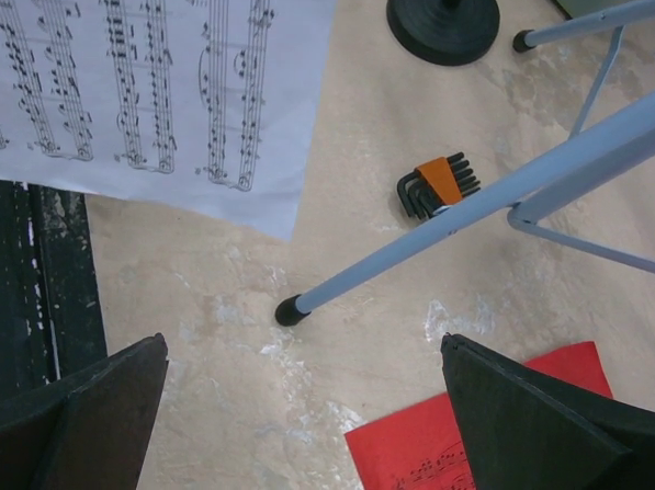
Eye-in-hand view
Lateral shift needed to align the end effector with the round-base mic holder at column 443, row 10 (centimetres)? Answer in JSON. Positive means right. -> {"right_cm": 13.1}
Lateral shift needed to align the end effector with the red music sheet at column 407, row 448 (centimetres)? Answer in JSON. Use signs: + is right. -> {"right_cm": 7.2}
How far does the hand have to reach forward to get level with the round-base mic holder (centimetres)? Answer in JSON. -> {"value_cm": 38.1}
